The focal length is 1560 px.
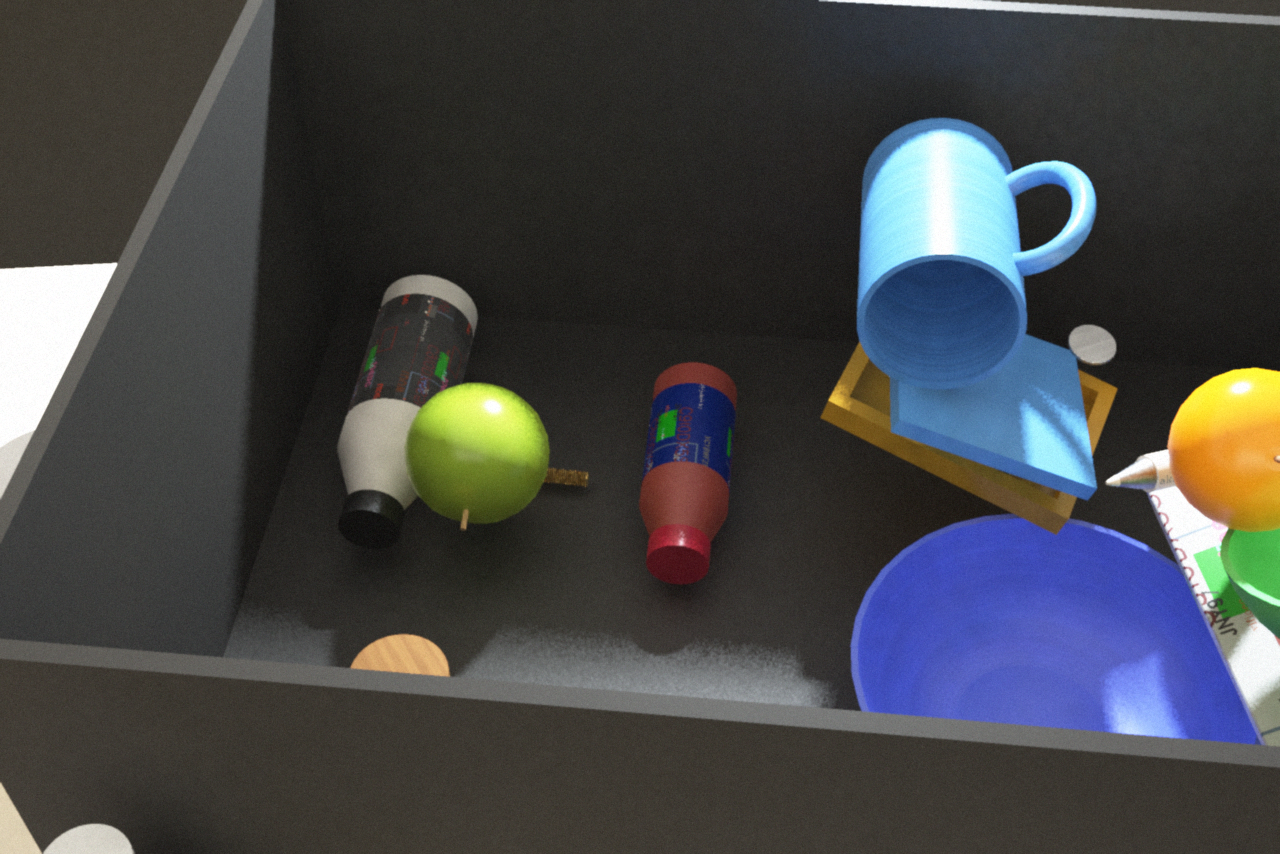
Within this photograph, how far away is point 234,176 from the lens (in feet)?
2.310

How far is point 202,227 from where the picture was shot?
2.192 feet

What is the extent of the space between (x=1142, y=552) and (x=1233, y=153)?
0.207m

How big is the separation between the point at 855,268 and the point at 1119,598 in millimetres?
228

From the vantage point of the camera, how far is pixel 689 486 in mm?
753

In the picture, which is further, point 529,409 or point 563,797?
point 529,409

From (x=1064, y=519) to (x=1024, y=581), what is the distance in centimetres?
4.2

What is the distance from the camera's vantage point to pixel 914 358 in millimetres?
701

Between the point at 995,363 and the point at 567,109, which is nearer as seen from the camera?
the point at 995,363

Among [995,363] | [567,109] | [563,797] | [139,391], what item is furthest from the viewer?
[567,109]

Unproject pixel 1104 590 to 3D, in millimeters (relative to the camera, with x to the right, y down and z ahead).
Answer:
(217, 76, 728)

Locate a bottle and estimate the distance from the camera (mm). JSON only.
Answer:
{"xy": [392, 397], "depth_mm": 779}

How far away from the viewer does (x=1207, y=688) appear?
69.0cm

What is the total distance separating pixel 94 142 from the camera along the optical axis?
8.349 feet

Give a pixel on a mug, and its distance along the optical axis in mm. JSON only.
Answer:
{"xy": [956, 217], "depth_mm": 666}

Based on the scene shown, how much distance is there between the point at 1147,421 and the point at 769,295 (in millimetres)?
214

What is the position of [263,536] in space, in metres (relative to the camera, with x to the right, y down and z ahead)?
(-0.189, 0.055, 0.786)

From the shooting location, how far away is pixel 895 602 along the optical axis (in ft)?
2.342

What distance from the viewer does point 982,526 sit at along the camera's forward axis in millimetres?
726
